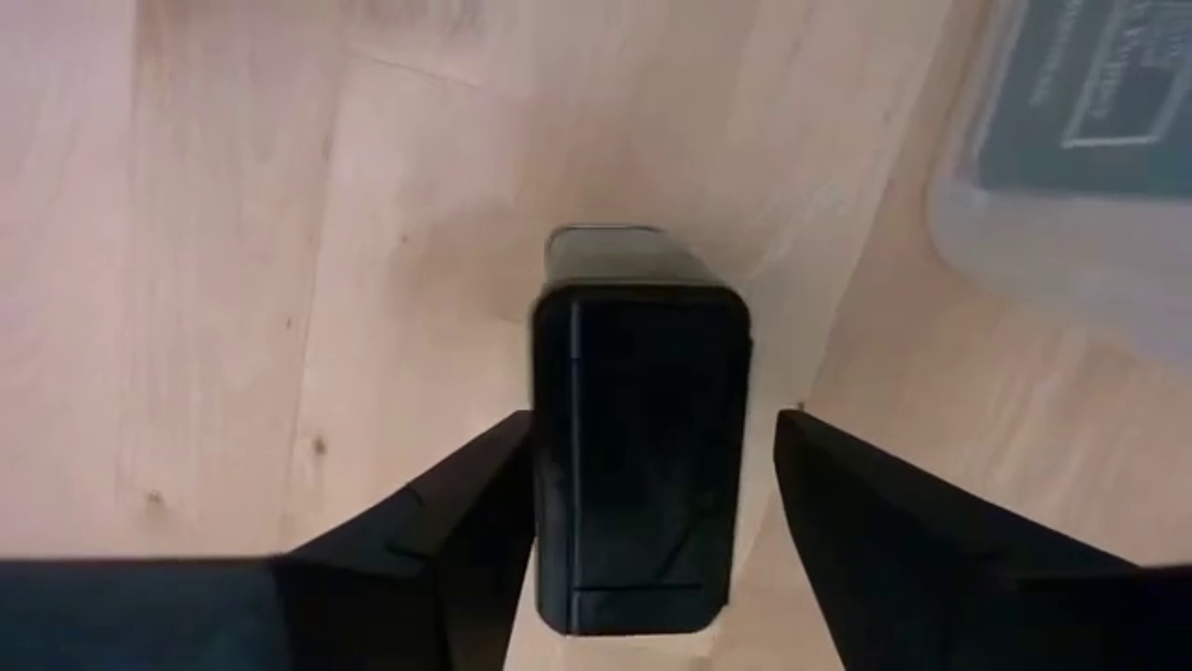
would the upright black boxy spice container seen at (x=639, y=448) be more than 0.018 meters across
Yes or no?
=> yes
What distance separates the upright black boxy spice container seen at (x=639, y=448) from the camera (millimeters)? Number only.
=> 87
